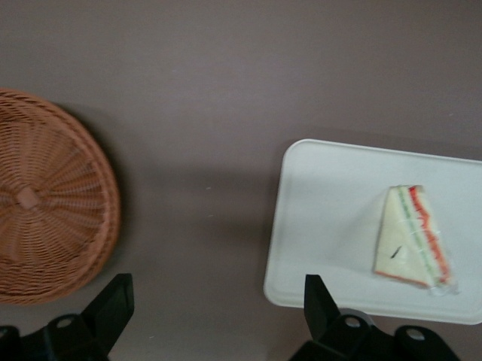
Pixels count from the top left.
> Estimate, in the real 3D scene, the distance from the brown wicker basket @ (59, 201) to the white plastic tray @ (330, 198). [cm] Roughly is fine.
40 cm
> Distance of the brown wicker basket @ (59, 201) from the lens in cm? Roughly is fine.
42 cm
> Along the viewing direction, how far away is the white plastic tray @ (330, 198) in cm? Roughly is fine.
44 cm
